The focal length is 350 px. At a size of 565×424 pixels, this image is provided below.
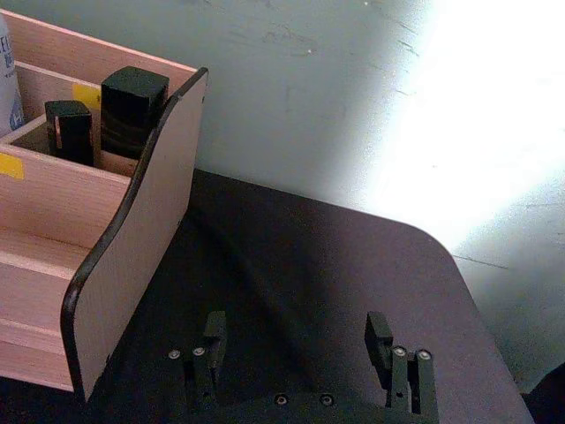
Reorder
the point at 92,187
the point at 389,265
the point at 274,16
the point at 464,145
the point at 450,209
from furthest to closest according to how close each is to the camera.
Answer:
the point at 450,209, the point at 464,145, the point at 389,265, the point at 274,16, the point at 92,187

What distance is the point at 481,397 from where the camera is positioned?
27.1 centimetres

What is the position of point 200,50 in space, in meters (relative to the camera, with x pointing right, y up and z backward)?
(-0.078, 0.158, -0.339)

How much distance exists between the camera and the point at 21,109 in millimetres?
211

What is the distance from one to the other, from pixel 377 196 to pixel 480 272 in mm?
231

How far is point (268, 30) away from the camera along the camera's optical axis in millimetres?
325

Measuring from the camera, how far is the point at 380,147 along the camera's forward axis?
1.303ft

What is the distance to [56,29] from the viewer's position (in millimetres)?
250

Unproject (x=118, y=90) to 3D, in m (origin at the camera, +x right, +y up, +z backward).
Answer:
(-0.084, 0.063, -0.179)

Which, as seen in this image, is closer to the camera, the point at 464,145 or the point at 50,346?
the point at 50,346

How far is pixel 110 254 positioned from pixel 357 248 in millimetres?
261

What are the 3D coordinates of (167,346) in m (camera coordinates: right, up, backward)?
(-0.075, -0.090, -0.230)

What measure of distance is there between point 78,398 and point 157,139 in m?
0.15

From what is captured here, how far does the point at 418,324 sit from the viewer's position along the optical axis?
0.31 meters

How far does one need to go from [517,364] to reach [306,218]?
626 mm

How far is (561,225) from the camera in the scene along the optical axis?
46.3 centimetres

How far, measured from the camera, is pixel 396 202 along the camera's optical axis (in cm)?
44.5

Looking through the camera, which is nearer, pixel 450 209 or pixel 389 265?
pixel 389 265

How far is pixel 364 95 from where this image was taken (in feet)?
1.18

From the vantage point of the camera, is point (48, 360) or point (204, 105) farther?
point (204, 105)

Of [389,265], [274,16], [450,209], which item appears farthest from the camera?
[450,209]

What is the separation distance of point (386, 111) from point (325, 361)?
258 mm

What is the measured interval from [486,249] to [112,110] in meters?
0.51
